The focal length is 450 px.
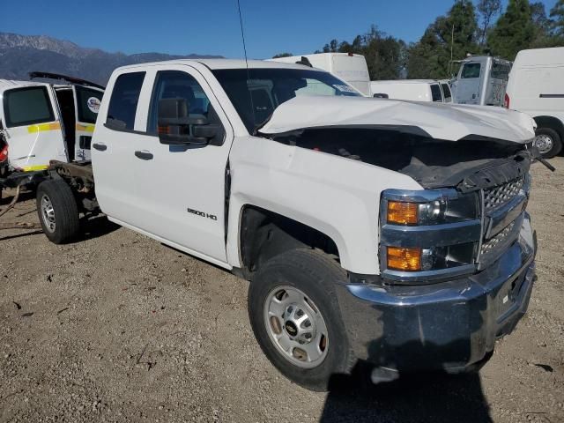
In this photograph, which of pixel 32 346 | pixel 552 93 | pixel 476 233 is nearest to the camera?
pixel 476 233

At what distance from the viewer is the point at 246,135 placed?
3.01 meters

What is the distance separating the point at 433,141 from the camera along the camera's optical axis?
261 cm

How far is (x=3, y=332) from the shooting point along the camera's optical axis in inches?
138

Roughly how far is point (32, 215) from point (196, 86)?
16.2 ft

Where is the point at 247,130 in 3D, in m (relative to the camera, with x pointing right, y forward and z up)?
(-0.24, 3.05, 0.55)

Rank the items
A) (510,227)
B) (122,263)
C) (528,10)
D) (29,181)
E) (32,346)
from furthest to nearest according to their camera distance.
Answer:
(528,10)
(29,181)
(122,263)
(32,346)
(510,227)

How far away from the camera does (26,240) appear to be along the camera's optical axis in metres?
5.73

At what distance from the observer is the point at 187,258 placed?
4.88 meters

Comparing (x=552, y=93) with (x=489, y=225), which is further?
(x=552, y=93)

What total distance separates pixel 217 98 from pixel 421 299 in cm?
199

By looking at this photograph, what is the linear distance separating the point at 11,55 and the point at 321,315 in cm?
6300

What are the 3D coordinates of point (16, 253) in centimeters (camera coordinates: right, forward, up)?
(-314, 527, -50)

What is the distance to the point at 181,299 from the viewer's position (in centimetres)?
399

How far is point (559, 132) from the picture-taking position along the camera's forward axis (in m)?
10.8

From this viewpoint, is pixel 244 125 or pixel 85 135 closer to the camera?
pixel 244 125

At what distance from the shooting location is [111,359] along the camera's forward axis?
3.12 meters

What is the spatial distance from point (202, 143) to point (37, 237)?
3.89m

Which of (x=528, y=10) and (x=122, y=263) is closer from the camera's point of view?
(x=122, y=263)

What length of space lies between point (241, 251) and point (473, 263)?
151cm

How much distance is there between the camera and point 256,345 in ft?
10.7

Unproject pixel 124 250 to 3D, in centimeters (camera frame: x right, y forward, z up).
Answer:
(-185, 523, -46)

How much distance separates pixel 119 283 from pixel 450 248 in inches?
130
